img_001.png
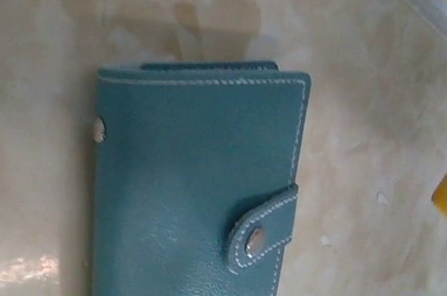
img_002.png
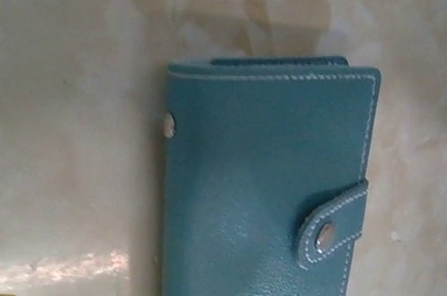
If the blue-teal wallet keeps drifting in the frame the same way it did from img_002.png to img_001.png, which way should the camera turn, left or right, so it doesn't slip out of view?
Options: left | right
left
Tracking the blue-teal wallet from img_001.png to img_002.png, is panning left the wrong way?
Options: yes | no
yes
